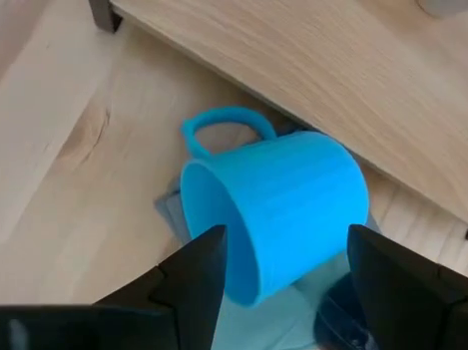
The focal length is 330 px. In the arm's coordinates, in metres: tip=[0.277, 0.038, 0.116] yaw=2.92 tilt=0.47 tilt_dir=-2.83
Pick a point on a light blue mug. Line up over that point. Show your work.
Light blue mug: at (278, 188)
Going straight down, the gripper lands at: (248, 212)
Error right in the picture ≈ 0.019 m
Error up in the picture ≈ 0.008 m
Picture right, in the arm's axes = (cos(yaw), sin(yaw)) = (cos(2.92), sin(2.92)) = (-0.976, 0.220)
Picture up, in the arm's axes = (-sin(yaw), cos(yaw)) = (-0.220, -0.976)
Move = error right * picture right + error up * picture up = 0.019 * (-0.976, 0.220) + 0.008 * (-0.220, -0.976) = (-0.020, -0.004) m
Target = tip + move = (0.277, 0.038) + (-0.020, -0.004) = (0.257, 0.034) m
Distance to move = sqrt((-0.020)^2 + (-0.004)^2) = 0.02040 m
Already lined up (within 0.02 m)? 0.02040 >= 0.02, so no
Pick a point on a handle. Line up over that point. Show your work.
Handle: at (234, 114)
Going straight down, the gripper lands at: (248, 212)
Error right in the picture ≈ 0.023 m, ignoring height (the point only appears left of the landing spot because of the viewpoint)
Error up in the picture ≈ 0.050 m
Picture right, in the arm's axes = (cos(yaw), sin(yaw)) = (cos(2.92), sin(2.92)) = (-0.976, 0.220)
Picture up, in the arm's axes = (-sin(yaw), cos(yaw)) = (-0.220, -0.976)
Move = error right * picture right + error up * picture up = 0.023 * (-0.976, 0.220) + 0.050 * (-0.220, -0.976) = (-0.033, -0.044) m
Target = tip + move = (0.277, 0.038) + (-0.033, -0.044) = (0.244, -0.006) m
Distance to move = sqrt((-0.033)^2 + (-0.044)^2) = 0.055 m
Already lined up (within 0.02 m)? 0.055 >= 0.02, so no
